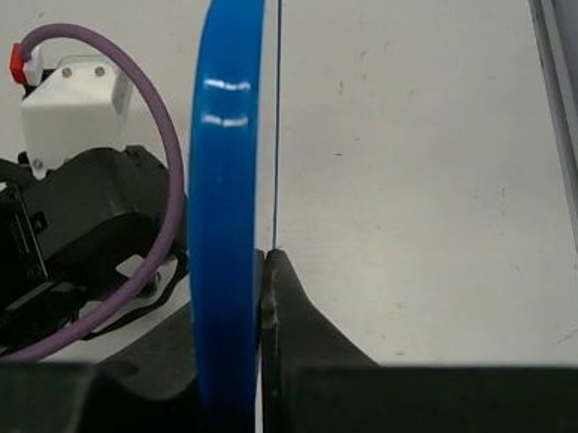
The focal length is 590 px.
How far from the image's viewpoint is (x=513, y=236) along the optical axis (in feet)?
1.59

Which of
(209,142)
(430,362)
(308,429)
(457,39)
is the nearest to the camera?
(308,429)

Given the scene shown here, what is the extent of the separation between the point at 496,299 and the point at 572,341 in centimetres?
6.4

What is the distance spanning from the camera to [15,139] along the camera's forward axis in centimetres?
51.9

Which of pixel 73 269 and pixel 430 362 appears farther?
pixel 430 362

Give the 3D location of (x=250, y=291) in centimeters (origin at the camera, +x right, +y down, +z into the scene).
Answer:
(-0.5, 0.9, 7.1)

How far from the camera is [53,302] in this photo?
261 mm

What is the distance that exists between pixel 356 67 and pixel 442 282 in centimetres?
21.4

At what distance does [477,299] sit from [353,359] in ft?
1.35

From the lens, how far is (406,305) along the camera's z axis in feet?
1.52

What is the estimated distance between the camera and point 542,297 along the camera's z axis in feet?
1.53

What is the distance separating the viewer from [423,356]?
0.45 metres

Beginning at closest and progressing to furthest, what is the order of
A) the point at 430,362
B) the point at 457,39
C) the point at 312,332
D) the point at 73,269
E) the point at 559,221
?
the point at 312,332 → the point at 73,269 → the point at 430,362 → the point at 559,221 → the point at 457,39

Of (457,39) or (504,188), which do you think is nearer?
(504,188)

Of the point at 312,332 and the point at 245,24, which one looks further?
the point at 312,332

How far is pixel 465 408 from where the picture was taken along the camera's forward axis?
34 millimetres

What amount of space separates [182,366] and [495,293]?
430mm

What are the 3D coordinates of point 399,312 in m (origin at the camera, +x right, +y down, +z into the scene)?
(0.087, 0.075, 0.462)

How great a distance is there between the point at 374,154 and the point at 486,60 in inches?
5.88

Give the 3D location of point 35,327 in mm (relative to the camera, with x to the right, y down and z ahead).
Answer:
(-115, 50, 263)

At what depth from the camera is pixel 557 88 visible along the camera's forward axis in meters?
0.54

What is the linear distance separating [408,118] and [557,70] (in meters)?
0.16

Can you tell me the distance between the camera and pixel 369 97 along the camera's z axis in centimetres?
53.3
